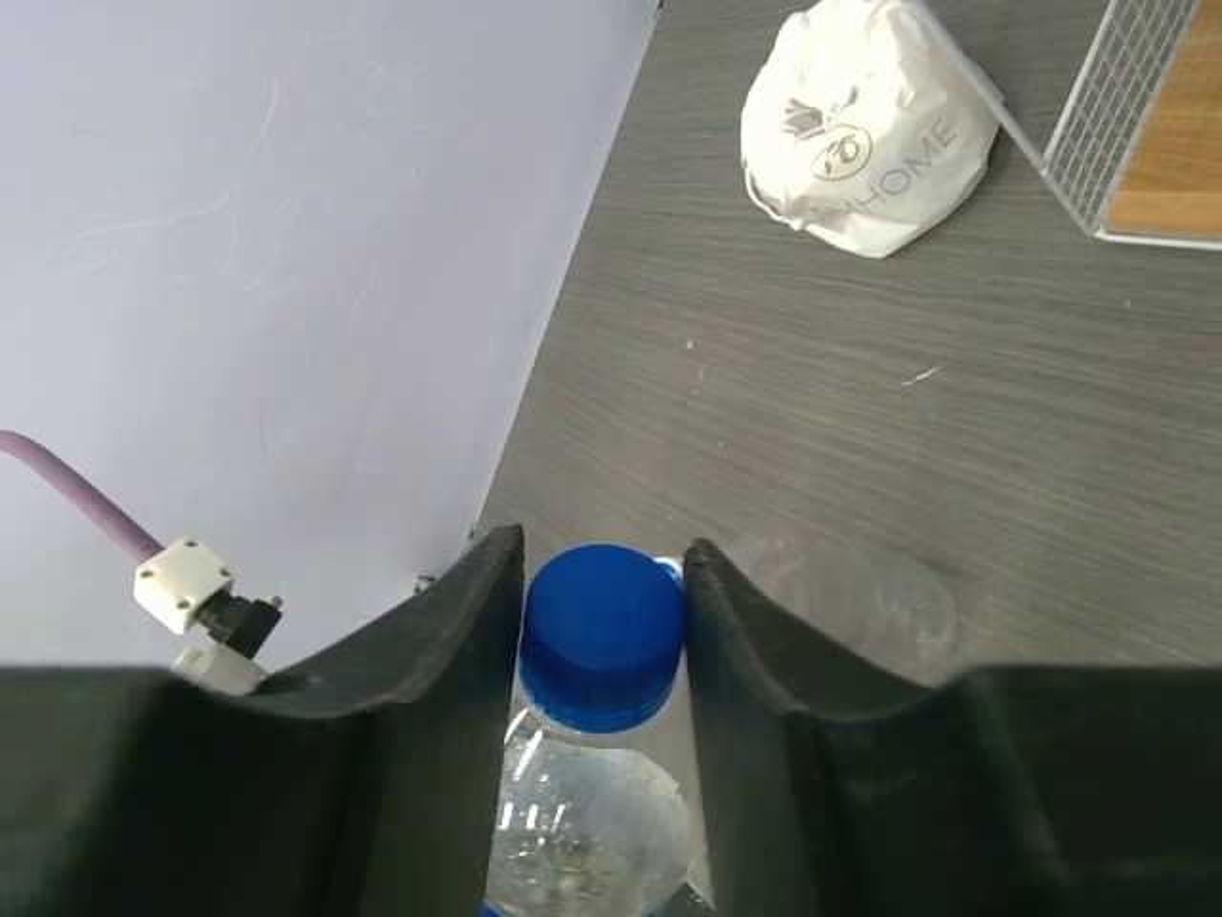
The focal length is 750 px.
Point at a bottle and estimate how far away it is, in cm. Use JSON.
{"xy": [600, 591], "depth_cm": 13.0}
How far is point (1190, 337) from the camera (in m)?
0.355
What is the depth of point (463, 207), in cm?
76.5
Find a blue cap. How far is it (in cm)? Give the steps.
Position in the image: (604, 629)
Edges: (591, 730), (614, 546)
Apparent size = sqrt((614 - 591)^2 + (730 - 546)^2) = 185 px
Physical size ≈ 3.2 cm
Distance = focal length * physical size / apparent size = 750 * 3.2 / 185 = 13.0 cm
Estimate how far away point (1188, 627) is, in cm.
33.4
